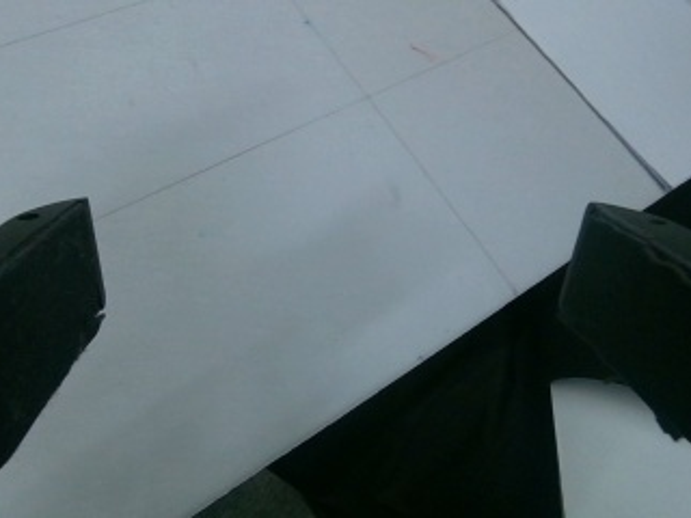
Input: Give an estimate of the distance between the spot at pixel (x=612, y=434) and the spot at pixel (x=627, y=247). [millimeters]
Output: 137 millimeters
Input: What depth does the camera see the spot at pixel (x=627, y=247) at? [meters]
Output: 0.078 meters
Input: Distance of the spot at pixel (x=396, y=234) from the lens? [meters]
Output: 0.191 meters
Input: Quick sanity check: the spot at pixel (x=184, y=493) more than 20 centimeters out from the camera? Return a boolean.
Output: false
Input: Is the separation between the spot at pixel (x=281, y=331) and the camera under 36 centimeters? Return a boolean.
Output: true
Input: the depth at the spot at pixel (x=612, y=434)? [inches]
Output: 7.2 inches
